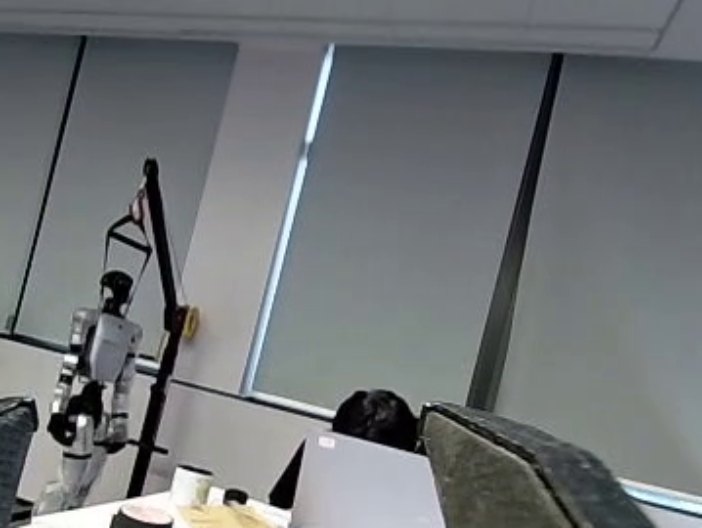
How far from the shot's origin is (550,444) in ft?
0.246

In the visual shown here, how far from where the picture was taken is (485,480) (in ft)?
0.261

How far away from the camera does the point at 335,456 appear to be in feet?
3.284

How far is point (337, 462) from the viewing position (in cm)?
99.9

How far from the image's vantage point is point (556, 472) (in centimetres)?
6.9

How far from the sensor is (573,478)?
6.9cm

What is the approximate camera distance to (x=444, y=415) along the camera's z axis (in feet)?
0.316

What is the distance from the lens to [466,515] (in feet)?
0.278
